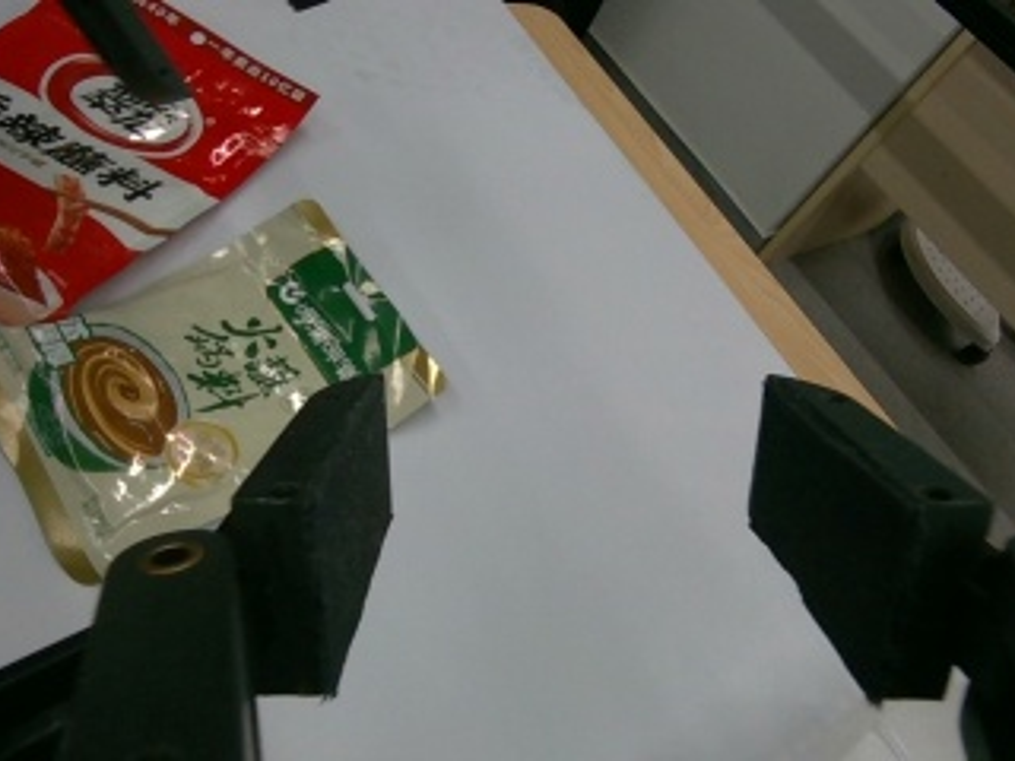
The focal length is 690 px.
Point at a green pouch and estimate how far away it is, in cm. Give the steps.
Location: (176, 394)
Opposite edges: (14, 461), (377, 285)
Apparent size = sqrt((377 - 14)^2 + (461 - 285)^2) = 403 px
Real size ≈ 17.3 cm
Distance = focal length * real size / apparent size = 690 * 17.3 / 403 = 29.6 cm
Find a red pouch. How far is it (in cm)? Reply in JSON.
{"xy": [33, 144], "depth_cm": 34.2}
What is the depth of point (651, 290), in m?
0.471
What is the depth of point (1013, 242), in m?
1.237
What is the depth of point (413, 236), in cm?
41.7
